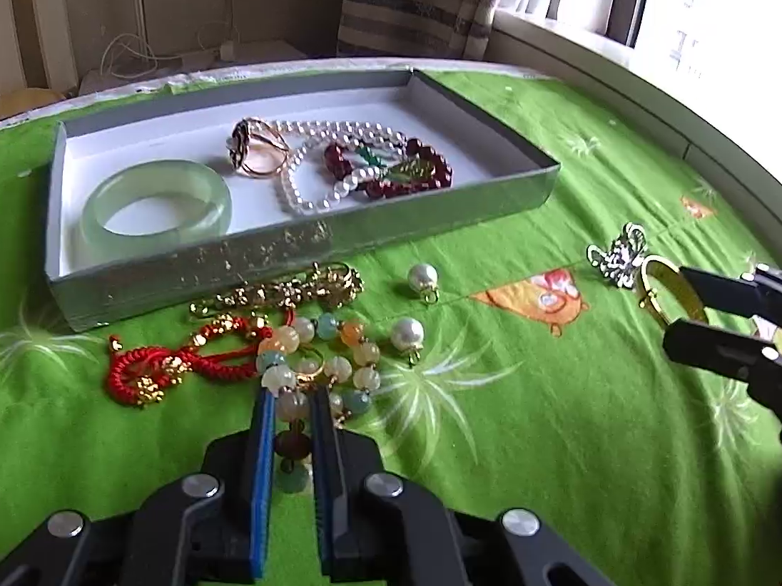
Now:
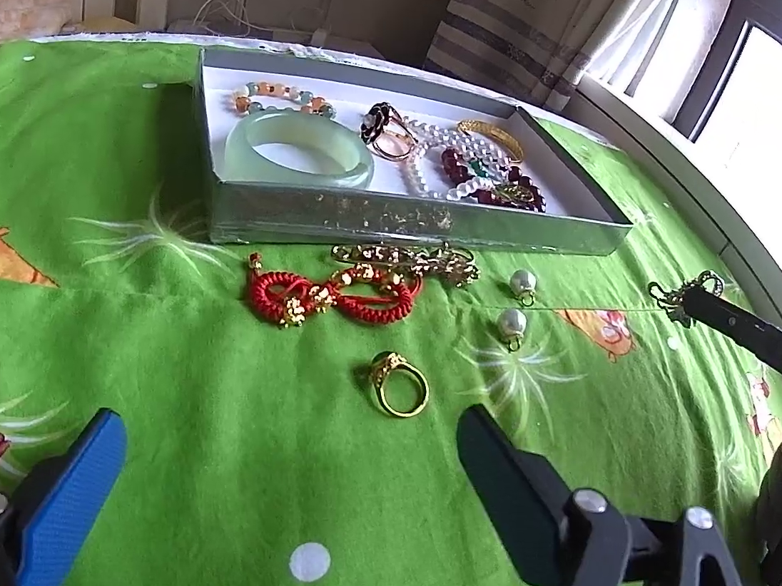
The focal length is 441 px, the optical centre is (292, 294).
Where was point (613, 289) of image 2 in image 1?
[551, 244]
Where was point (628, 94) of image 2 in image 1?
[551, 17]
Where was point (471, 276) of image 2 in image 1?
[354, 290]
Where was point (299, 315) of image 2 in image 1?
[154, 392]
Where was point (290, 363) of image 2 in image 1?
[153, 443]
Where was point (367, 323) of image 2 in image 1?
[229, 381]
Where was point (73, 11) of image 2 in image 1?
out of view
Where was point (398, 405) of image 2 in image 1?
hidden
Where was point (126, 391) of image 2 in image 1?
[15, 499]
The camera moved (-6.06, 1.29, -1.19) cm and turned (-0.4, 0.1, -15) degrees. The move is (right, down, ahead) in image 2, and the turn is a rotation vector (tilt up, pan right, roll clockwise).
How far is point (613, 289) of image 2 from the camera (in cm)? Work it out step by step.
In image 1: (551, 244)
Lens distortion: too large to triangulate
Depth by eye ≈ 24.1 cm
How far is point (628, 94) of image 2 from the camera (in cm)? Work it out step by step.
In image 1: (551, 17)
Lens distortion: too large to triangulate
Depth by eye ≈ 64.9 cm
